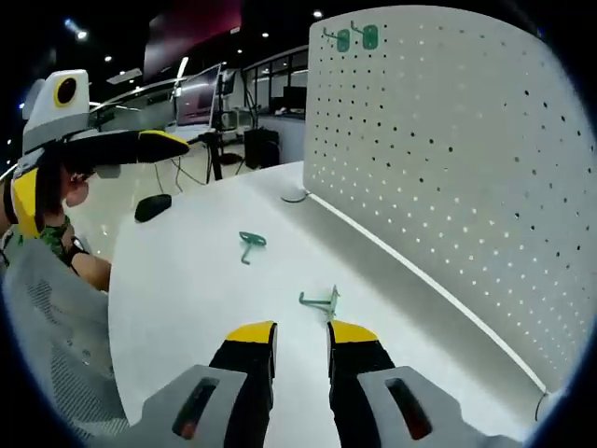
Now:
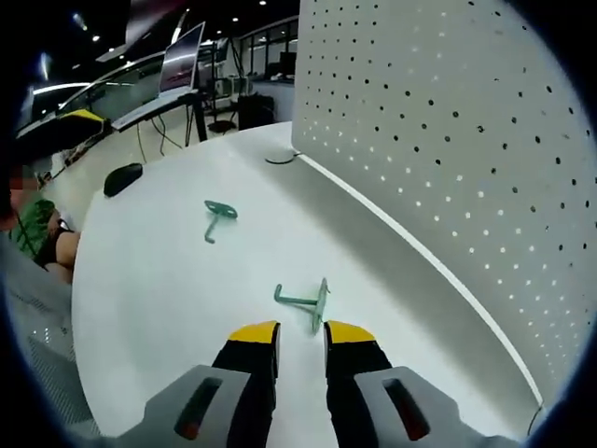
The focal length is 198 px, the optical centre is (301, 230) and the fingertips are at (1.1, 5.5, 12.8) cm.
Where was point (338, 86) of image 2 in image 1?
[346, 128]
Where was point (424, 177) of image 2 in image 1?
[423, 219]
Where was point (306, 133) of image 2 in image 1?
[316, 173]
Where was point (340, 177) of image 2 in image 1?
[347, 213]
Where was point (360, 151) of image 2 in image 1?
[363, 191]
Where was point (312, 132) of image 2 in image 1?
[321, 171]
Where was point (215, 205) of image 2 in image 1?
[248, 236]
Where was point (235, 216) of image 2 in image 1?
[264, 243]
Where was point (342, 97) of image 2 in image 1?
[350, 138]
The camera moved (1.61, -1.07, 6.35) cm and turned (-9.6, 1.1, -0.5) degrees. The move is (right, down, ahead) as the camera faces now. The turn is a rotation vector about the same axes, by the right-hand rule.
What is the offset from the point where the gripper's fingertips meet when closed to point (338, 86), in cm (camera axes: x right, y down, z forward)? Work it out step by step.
In image 1: (346, 128)
Lens distortion: too large to triangulate
Depth by eye ≈ 19.3 cm
Right of the camera ≈ 4.6 cm
Down from the camera ≈ -17.8 cm
From the fingertips = (right, down, depth) − fingertips = (4.6, -17.8, 19.3) − (1.1, 5.5, 12.8) = (3.5, -23.3, 6.5) cm
Would closing now pinch that exact spot? no
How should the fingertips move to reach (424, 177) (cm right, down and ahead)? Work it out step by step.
In image 1: (423, 219)
Lens distortion: too large to triangulate
Depth by eye ≈ 16.3 cm
Right of the camera ≈ 12.3 cm
Down from the camera ≈ -5.2 cm
From the fingertips = (right, down, depth) − fingertips = (12.3, -5.2, 16.3) − (1.1, 5.5, 12.8) = (11.2, -10.7, 3.5) cm
Would closing now pinch that exact spot? no
